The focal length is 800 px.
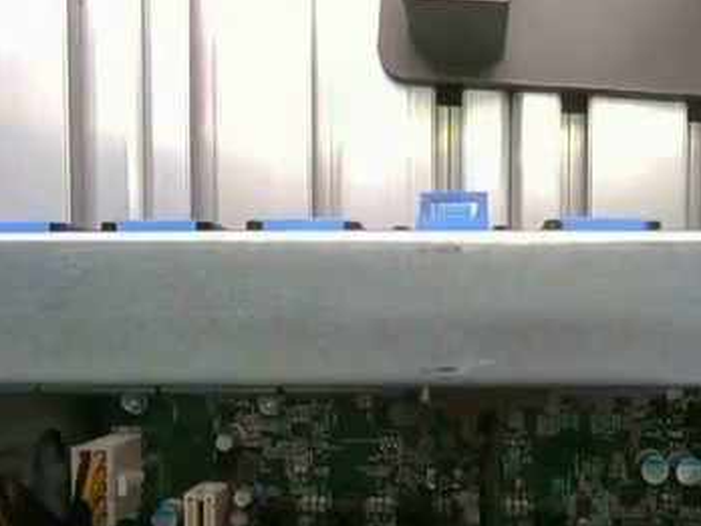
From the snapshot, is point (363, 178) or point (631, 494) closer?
point (631, 494)

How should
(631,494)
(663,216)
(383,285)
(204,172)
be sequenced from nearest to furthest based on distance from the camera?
(383,285) → (631,494) → (663,216) → (204,172)

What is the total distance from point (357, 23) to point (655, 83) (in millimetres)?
96

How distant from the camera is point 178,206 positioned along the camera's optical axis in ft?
0.87

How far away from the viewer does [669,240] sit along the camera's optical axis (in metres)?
0.08

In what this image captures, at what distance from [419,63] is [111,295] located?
18.6 centimetres

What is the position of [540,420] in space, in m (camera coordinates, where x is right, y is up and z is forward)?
(0.056, -0.046, 0.227)

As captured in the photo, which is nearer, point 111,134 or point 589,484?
point 589,484

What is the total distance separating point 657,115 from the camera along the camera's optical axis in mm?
249

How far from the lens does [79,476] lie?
0.22 m

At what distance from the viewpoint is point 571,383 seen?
8.3 centimetres

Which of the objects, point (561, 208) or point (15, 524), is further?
point (561, 208)

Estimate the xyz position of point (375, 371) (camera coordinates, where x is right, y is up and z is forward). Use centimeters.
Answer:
(0.3, -1.2, 8.5)

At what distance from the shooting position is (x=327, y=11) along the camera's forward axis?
264 millimetres

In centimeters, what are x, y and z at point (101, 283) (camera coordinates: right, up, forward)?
(-2.6, -0.2, 8.9)

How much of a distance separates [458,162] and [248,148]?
67 mm

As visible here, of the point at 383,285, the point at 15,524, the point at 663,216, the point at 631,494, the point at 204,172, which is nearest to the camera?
the point at 383,285

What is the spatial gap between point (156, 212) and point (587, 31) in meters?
0.15

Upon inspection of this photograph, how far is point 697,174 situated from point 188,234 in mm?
205

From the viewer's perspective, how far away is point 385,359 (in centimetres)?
8.5

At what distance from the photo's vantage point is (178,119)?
26.7cm

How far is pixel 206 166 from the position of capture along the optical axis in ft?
0.87

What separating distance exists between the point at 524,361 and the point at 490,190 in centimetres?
17.6
